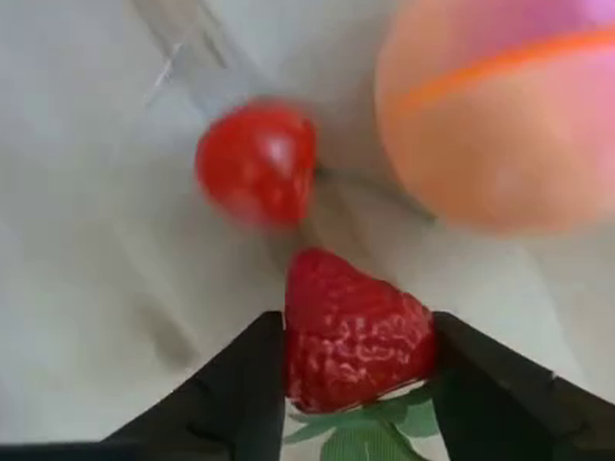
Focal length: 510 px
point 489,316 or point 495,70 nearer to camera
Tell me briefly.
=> Point 495,70 is nearer.
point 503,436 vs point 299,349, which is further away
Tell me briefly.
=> Point 299,349 sits farther back.
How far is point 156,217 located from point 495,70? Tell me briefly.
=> Straight line: 87 mm.
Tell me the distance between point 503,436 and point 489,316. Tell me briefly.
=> They're about 62 mm apart.
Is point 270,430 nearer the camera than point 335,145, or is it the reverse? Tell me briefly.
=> The nearer one is point 270,430.
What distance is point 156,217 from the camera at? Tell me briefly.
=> Somewhere near 126 mm.
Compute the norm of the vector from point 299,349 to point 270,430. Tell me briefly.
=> About 19 mm, straight-line.
